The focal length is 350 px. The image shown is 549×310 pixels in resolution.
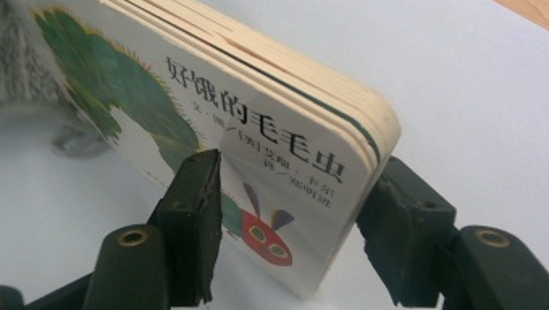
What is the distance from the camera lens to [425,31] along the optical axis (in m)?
0.291

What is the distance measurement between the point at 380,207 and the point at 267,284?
0.103 metres

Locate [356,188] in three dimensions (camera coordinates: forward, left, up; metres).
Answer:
(0.075, -0.017, -0.007)

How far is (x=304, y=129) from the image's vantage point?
7.2cm

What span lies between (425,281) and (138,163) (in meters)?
0.165

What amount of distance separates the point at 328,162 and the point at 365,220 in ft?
0.089

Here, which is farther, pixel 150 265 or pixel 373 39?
pixel 373 39

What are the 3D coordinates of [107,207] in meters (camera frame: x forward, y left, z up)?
(0.191, 0.094, -0.029)

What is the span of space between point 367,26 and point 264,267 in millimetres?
216

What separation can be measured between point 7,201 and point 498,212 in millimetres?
275

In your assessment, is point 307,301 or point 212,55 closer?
point 212,55

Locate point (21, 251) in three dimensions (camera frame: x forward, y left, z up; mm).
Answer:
(175, 132, -50)

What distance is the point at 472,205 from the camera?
20.0 centimetres

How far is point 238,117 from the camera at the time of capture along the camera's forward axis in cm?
8.4

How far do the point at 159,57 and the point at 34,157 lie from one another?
171 mm

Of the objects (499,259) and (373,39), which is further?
(373,39)

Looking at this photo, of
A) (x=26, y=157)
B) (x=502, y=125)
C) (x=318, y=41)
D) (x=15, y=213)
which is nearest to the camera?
(x=15, y=213)

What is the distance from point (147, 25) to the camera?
0.083m

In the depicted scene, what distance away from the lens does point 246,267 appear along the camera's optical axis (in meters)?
0.175

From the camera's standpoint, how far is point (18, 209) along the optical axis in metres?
0.189

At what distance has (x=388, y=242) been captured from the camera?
83mm

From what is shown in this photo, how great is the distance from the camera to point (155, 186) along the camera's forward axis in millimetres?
200

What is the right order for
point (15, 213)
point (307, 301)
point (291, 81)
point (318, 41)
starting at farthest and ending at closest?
1. point (318, 41)
2. point (15, 213)
3. point (307, 301)
4. point (291, 81)
